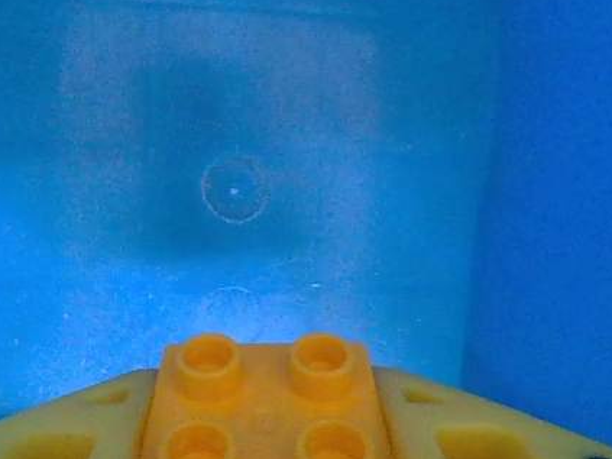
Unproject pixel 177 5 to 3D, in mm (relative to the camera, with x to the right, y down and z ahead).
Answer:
(-30, -52, 126)

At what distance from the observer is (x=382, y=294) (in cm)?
15.1

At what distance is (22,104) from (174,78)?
1.40 inches

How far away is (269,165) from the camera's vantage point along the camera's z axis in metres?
0.14

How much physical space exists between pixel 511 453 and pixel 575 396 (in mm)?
50

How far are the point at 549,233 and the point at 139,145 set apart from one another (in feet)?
0.30

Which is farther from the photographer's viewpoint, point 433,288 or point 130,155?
point 433,288

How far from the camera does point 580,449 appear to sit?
2.70 inches

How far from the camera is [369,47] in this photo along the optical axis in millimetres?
136

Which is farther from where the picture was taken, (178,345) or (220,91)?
(220,91)

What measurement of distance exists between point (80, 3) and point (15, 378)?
0.09 m

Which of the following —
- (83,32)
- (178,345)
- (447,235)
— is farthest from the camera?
(447,235)

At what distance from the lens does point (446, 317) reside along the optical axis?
6.10 inches

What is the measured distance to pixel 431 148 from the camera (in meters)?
0.14

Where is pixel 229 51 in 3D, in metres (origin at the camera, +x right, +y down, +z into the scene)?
(-0.018, -0.042, 0.130)

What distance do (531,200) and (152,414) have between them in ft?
0.31

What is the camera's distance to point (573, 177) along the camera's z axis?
118mm

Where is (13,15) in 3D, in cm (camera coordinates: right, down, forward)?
(-6.6, -4.8, 11.9)

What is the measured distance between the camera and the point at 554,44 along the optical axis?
0.12 meters

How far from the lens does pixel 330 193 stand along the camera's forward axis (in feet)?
0.47

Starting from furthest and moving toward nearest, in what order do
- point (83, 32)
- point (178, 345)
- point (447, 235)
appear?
point (447, 235)
point (83, 32)
point (178, 345)

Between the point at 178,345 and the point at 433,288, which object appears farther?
the point at 433,288

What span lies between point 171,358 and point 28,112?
7.5 centimetres
